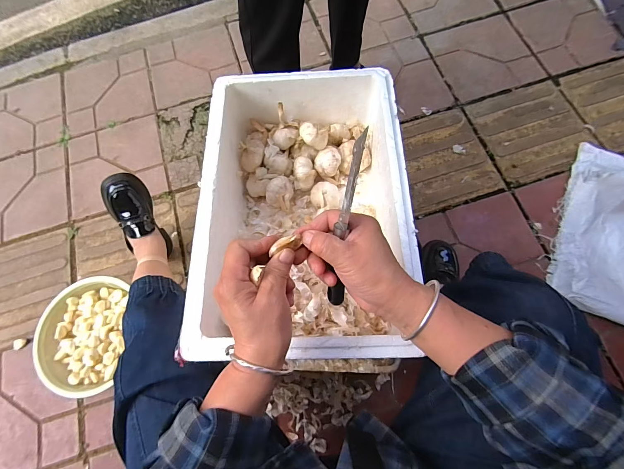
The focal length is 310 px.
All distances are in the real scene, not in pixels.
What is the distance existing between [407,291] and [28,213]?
3.787 feet

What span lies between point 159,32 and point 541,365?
1428 mm

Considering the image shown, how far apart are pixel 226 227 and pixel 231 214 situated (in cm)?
4.0

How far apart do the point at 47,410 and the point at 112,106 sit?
35.33 inches

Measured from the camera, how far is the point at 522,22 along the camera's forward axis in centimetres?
106.3

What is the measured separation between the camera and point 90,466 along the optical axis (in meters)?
0.73

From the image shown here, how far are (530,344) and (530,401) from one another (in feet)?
0.15

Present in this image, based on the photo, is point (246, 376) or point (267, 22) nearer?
point (246, 376)

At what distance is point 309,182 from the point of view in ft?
1.85

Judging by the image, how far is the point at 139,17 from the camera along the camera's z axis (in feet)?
4.08

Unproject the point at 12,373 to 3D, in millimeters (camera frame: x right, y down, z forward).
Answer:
(-771, 356, 801)

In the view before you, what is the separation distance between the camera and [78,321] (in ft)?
2.48

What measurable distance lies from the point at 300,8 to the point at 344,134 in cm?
23.3

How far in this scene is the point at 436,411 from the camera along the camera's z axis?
36.5 cm

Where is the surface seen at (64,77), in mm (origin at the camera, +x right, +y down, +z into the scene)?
(-869, -551, 1095)

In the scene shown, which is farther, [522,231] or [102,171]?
[102,171]

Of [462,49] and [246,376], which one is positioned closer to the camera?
[246,376]

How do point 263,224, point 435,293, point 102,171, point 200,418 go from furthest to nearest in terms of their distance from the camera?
point 102,171
point 263,224
point 435,293
point 200,418

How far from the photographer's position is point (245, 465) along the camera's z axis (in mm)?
252

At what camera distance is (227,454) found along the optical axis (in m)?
0.24

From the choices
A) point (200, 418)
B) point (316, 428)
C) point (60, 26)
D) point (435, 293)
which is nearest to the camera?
point (200, 418)

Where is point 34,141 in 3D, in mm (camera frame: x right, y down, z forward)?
(-898, -301, 1007)

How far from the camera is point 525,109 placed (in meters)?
0.95
